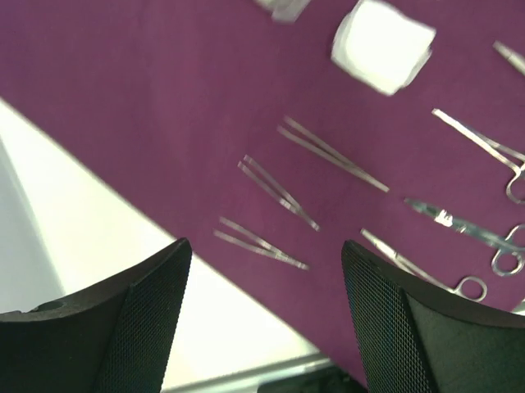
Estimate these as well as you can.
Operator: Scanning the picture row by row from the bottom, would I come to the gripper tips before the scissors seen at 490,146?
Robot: Yes.
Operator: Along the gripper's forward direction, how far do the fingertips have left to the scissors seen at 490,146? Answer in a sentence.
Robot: That'd be 0.147 meters.
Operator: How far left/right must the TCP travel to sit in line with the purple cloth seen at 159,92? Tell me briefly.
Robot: About 0.102 meters to the left.
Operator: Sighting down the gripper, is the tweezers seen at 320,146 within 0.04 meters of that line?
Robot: No.
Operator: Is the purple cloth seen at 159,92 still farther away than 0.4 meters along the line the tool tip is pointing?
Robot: No.
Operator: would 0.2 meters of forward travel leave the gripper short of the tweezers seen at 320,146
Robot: No.
